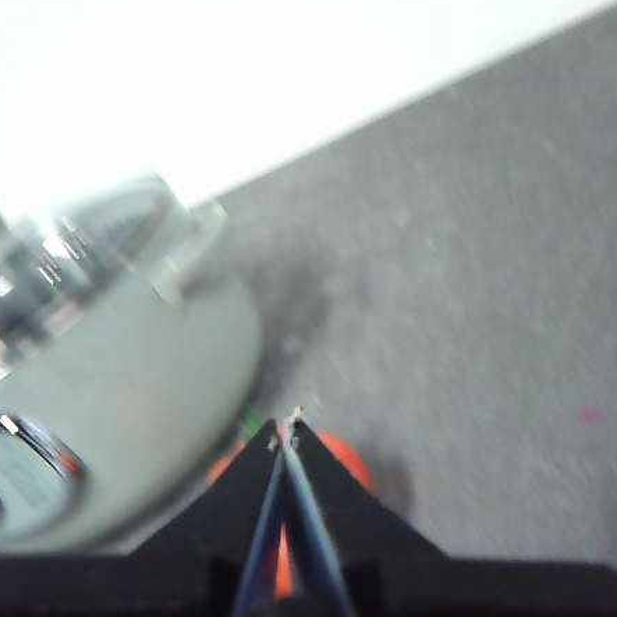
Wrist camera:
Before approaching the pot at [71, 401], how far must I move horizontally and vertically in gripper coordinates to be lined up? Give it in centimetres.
11.1 centimetres to the left, 9.0 centimetres down
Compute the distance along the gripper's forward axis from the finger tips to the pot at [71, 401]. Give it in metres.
0.175 metres
